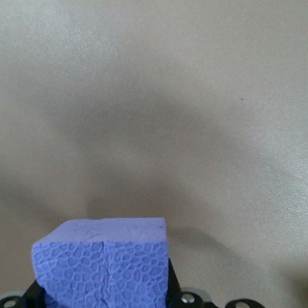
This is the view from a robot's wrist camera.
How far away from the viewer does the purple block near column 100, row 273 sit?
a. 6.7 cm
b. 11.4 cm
b
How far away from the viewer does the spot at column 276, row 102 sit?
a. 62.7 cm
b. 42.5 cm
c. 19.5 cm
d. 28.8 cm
c
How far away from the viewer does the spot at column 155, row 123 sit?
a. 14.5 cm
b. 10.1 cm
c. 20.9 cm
c
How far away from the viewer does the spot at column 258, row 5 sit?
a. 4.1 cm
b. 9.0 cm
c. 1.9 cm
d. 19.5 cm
d
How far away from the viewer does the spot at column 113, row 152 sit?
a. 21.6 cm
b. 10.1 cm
a
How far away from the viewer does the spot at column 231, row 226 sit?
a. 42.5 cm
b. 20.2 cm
b
